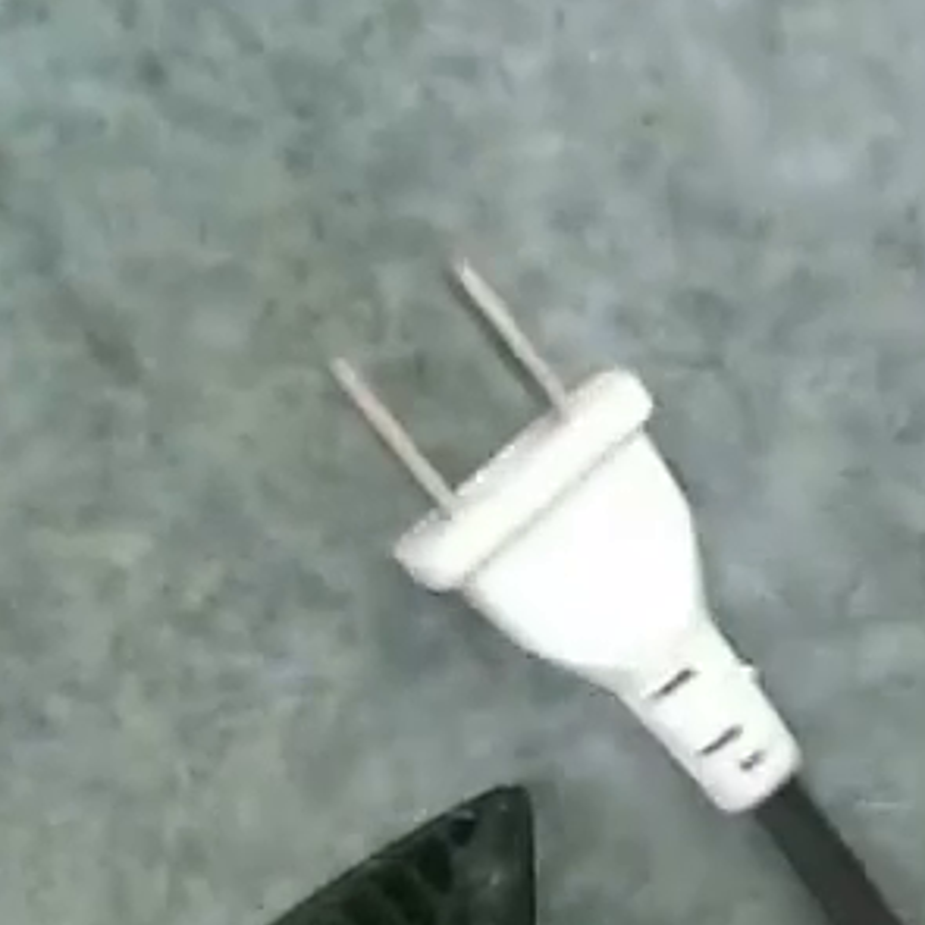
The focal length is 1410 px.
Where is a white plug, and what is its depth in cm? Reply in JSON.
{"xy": [569, 544], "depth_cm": 11.5}
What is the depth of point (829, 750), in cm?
13.8
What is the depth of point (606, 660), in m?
0.119
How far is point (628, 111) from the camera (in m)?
0.122
